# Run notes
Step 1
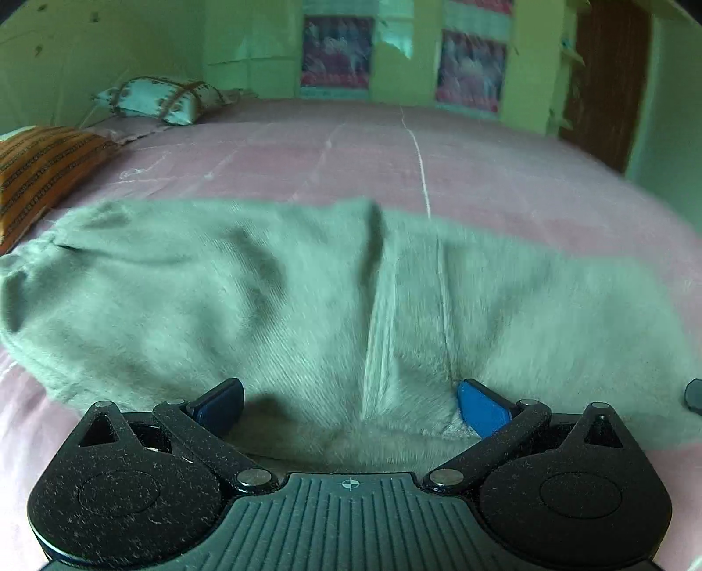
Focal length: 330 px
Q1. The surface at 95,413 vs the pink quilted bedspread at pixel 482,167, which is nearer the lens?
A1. surface at 95,413

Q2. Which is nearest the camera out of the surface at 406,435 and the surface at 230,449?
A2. surface at 230,449

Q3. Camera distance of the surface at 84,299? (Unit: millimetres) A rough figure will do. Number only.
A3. 175

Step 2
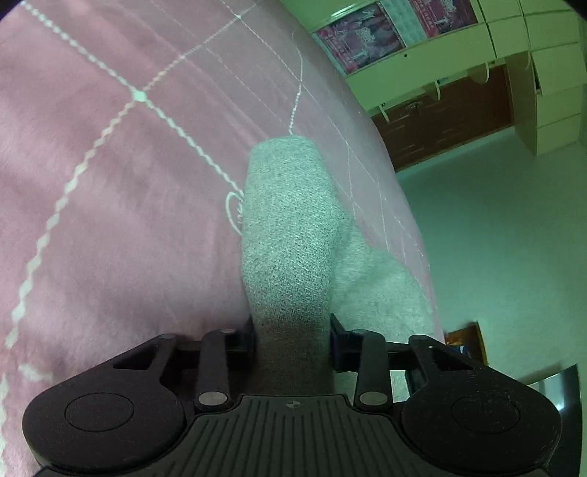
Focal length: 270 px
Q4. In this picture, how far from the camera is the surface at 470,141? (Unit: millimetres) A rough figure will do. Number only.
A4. 2338

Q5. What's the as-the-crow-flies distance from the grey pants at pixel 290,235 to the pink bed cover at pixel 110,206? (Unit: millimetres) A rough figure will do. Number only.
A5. 94

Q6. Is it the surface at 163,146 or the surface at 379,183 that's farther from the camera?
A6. surface at 379,183

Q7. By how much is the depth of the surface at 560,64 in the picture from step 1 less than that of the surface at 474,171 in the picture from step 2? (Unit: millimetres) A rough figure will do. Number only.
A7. 1088

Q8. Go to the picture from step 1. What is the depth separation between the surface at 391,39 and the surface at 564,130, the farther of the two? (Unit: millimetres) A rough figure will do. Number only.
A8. 475

